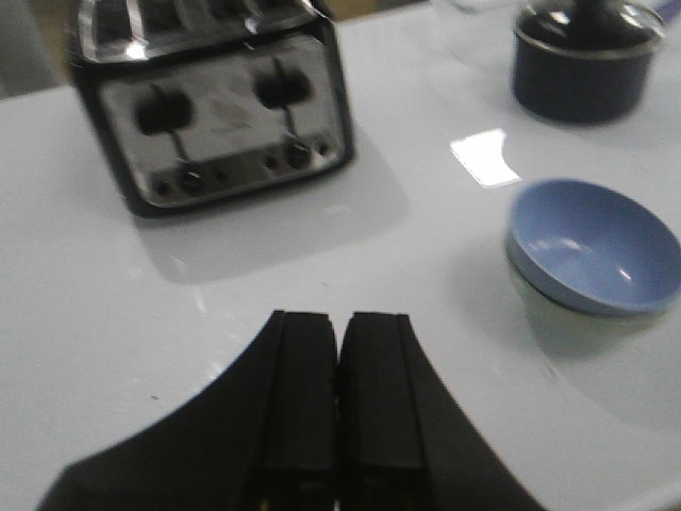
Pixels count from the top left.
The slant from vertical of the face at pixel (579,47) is 75°.
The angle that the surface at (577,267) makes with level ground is 14°.
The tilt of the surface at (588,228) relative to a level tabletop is 56°.
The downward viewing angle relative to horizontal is 46°.
